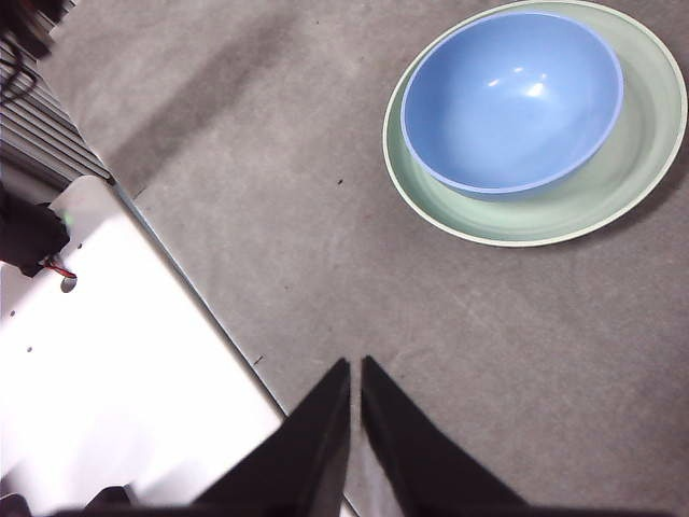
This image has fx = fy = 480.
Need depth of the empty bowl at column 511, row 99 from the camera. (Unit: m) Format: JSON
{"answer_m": 0.366}

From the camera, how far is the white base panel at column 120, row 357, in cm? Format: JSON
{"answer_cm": 41.4}

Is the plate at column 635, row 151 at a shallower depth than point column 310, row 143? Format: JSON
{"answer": true}

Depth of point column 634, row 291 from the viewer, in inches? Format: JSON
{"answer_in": 11.9}

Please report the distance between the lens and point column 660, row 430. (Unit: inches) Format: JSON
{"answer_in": 10.8}

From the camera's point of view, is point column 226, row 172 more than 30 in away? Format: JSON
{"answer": false}

